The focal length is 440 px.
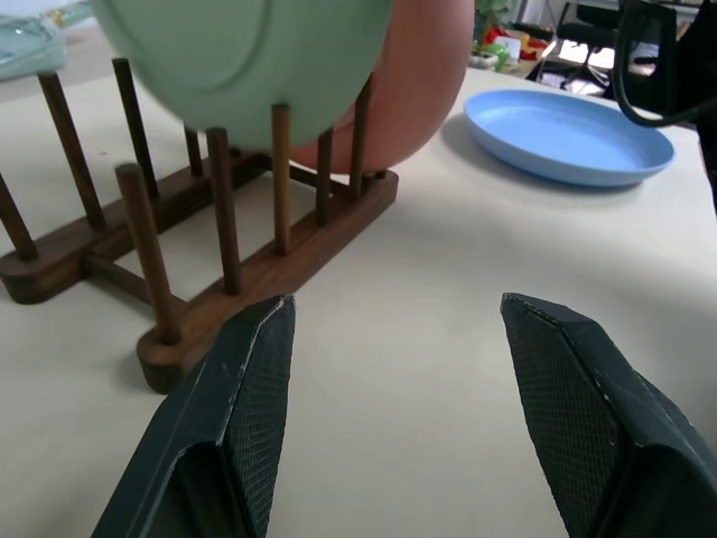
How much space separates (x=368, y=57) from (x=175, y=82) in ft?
0.337

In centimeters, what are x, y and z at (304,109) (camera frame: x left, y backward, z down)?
(2.4, -19.3, -7.1)

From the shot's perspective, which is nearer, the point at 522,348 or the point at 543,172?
the point at 522,348

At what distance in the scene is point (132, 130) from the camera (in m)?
0.240

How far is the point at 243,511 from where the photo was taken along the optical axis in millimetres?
64

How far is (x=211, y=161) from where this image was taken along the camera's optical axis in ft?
0.548

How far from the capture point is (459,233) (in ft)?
0.987

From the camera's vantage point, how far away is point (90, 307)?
216mm

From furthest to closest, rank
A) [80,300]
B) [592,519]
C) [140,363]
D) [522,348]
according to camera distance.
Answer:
[80,300], [140,363], [522,348], [592,519]

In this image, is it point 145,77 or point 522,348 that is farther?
point 145,77

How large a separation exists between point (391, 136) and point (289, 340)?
19.4cm

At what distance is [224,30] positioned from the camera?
186mm

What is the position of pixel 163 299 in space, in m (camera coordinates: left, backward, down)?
(0.074, -0.167, 0.011)

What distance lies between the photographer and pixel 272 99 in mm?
192

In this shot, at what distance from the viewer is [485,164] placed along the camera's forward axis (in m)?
0.392

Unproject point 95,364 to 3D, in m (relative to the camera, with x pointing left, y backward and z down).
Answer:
(0.113, -0.189, 0.041)

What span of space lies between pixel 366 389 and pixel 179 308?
90 mm

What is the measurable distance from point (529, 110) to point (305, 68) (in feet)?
1.283

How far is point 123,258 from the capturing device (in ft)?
0.803

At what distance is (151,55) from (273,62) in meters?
0.081

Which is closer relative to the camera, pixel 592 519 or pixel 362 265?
pixel 592 519

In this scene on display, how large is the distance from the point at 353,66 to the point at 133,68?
0.127m

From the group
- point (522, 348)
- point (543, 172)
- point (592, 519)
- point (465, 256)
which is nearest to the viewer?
point (592, 519)
